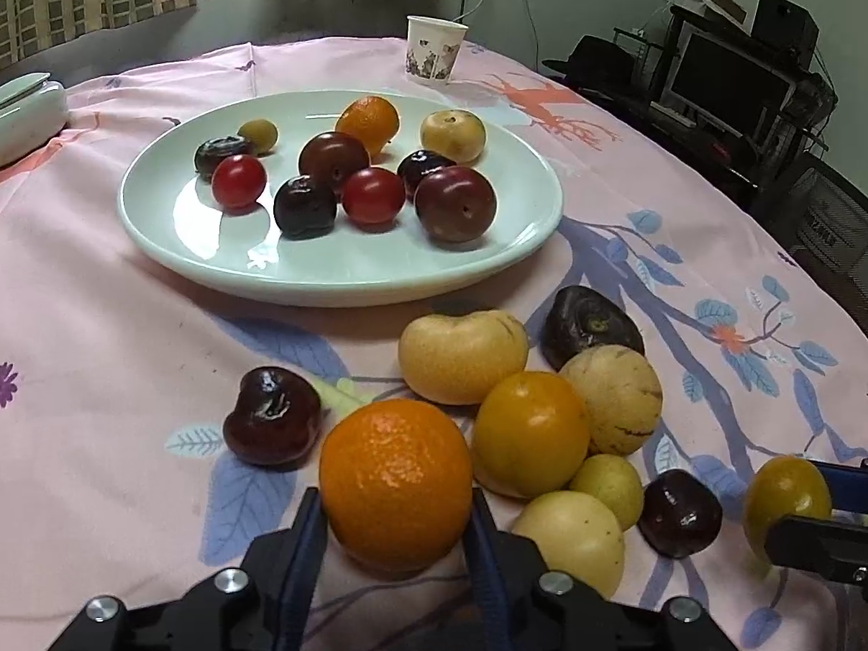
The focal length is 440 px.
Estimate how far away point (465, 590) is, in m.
0.122
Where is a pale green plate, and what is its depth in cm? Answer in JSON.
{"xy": [177, 230], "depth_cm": 20.4}
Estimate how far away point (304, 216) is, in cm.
20.1
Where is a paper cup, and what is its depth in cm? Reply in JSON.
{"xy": [436, 50], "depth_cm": 39.7}
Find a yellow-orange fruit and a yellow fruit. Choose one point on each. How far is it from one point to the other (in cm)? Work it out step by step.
Yellow-orange fruit: at (531, 433), depth ≈ 11.8 cm
Yellow fruit: at (462, 356), depth ≈ 14.2 cm
Gap in the image plane ≈ 2.8 cm
Depth gap = 14.2 - 11.8 = 2.4 cm
Straight-line distance = √(gap in the image plane² + depth gap²) = √(2.8² + 2.4²) = 3.7 cm
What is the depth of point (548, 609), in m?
0.072
